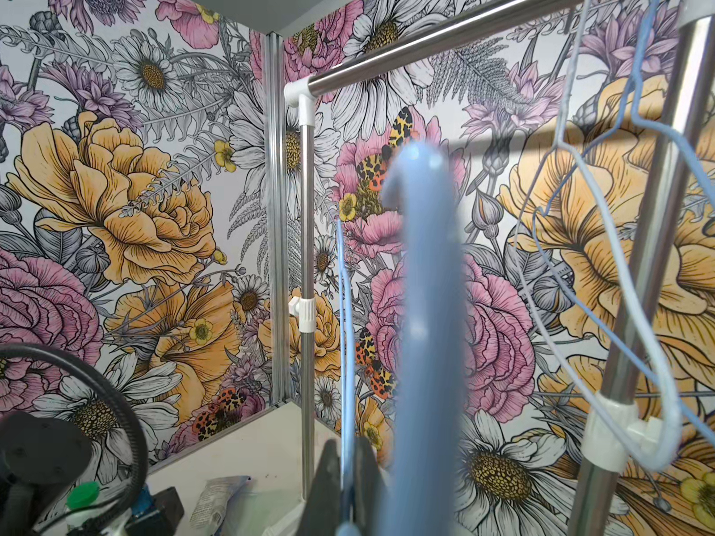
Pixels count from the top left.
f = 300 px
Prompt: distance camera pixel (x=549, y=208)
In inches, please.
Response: It's 17.4 inches away.

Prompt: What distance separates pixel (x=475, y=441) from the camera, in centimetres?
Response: Depth: 54.2 centimetres.

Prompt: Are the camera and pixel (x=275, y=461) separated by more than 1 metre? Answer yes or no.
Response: no

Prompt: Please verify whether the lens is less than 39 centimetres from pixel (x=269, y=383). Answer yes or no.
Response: no

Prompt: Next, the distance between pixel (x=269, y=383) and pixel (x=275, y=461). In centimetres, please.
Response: approx 26.2 centimetres

